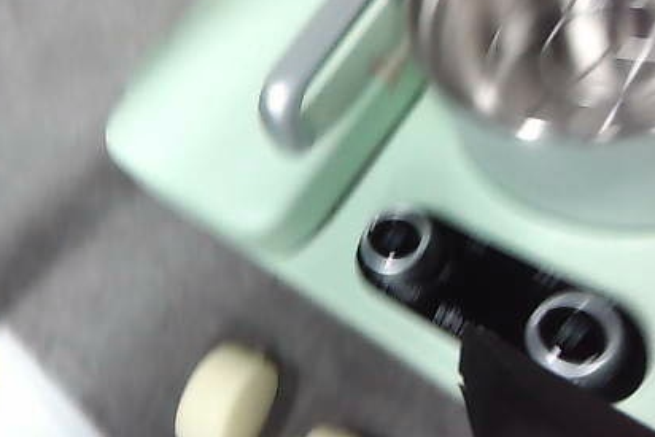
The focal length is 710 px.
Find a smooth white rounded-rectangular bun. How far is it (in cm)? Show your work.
Position in the image: (226, 402)
Edge pixels: (185, 386), (263, 425)
Apparent span = sqrt((263 - 185)**2 + (425 - 386)**2) = 87 px
Actual span ~ 4.9 cm
Distance from the camera = focal length * actual span / apparent span = 710 * 4.9 / 87 = 40.0 cm
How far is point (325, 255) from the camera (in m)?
0.372
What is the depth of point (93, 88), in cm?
62.9
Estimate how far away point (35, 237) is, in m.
0.572
